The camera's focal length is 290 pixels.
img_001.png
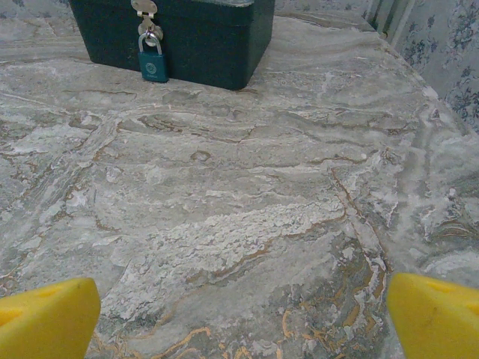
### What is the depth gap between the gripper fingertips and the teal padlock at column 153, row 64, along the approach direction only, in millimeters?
215 millimetres or so.

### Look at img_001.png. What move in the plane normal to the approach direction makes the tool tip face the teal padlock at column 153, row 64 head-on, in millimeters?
Correction is 79 millimetres to the left and 54 millimetres up.

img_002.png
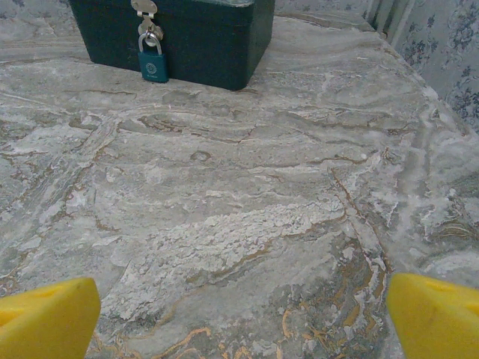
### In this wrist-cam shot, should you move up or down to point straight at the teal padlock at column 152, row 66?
Head up to aim at the teal padlock at column 152, row 66.

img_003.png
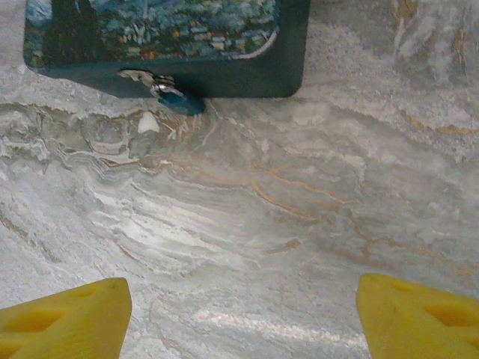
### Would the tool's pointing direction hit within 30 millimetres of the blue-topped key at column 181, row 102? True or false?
false

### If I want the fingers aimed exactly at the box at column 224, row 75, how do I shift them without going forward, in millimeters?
It needs 9 millimetres to the left and 55 millimetres up.

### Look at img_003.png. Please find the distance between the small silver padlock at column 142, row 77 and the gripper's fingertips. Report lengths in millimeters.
That's about 140 millimetres.

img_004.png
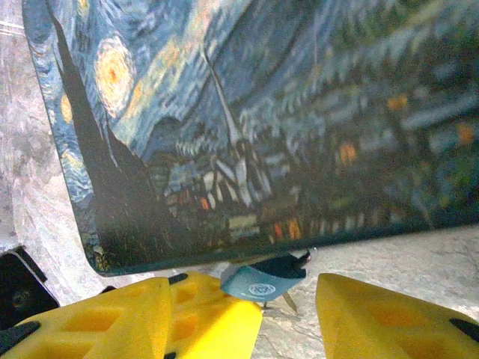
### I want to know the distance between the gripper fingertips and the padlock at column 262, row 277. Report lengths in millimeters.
Distance is 16 millimetres.

